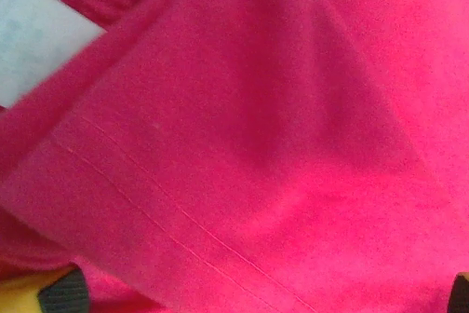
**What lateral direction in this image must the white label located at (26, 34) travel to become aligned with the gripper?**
right

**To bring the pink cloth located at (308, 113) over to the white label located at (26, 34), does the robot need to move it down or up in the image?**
up

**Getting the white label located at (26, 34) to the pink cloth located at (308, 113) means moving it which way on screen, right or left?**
right

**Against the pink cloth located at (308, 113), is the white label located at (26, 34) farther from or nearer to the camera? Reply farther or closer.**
closer

